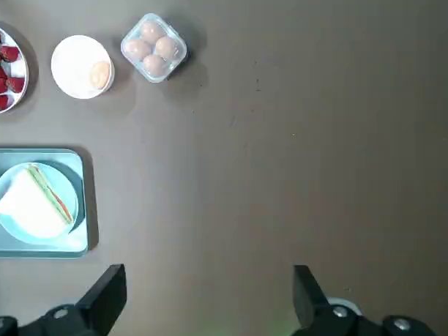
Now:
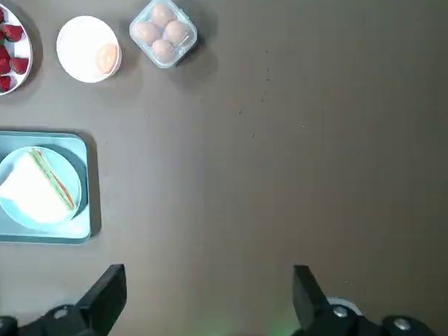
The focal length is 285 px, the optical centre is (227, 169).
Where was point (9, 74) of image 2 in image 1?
[6, 93]
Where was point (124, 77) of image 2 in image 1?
[118, 92]
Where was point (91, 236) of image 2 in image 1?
[89, 249]
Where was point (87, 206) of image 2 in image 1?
[84, 219]
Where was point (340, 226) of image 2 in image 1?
[336, 231]
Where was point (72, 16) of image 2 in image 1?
[66, 36]
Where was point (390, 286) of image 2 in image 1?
[389, 290]
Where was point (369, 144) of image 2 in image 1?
[360, 149]
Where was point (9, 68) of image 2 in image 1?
[6, 87]
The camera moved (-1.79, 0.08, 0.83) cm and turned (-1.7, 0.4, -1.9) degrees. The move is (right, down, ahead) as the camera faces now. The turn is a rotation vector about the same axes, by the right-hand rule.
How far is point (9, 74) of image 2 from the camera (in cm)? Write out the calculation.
Same point in image 1: (6, 93)
Lens distortion: small
With the camera's turn undone = (6, 93) rotated by (1.7, -0.4, 1.9) degrees = (4, 76)
Disparity in x = 4 − 9 = -5 px, too small to triangulate
Depth ≈ 57.4 cm
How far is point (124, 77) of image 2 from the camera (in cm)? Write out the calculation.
Same point in image 1: (118, 92)
Lens distortion: small
With the camera's turn undone = (118, 92) rotated by (1.7, -0.4, 1.9) degrees = (118, 79)
Disparity in x = 118 − 124 = -6 px, too small to triangulate
Depth ≈ 58.1 cm
